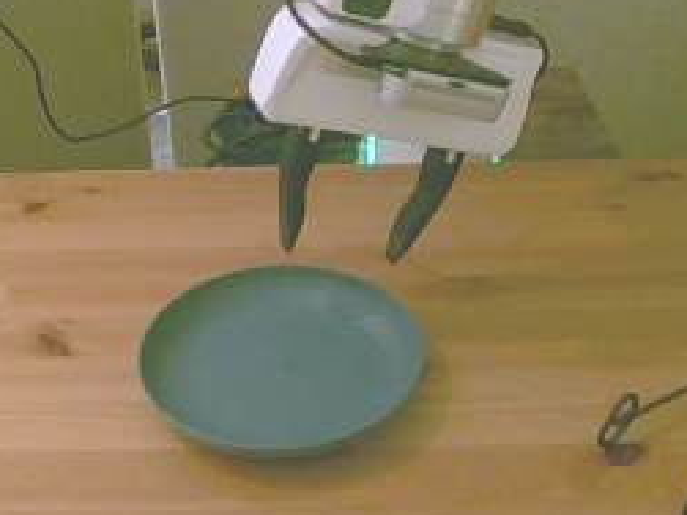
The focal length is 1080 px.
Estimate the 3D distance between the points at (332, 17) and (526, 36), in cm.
15.7
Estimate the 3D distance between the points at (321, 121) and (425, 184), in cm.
10.5
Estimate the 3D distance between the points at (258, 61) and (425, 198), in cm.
16.3
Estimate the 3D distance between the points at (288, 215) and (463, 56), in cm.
16.0
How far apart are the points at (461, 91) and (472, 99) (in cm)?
1.0
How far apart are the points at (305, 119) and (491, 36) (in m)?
0.145
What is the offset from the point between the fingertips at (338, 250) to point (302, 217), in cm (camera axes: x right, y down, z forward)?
-2.7, -2.3, -3.8
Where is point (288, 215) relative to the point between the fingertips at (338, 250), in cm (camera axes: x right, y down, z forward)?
-3.7, -2.5, -3.7
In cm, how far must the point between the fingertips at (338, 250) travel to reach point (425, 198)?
7.4
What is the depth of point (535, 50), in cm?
75.4
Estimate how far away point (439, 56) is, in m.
0.699
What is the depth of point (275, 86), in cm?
68.4
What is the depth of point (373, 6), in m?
0.665
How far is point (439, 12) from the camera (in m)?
0.671
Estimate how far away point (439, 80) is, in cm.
72.6
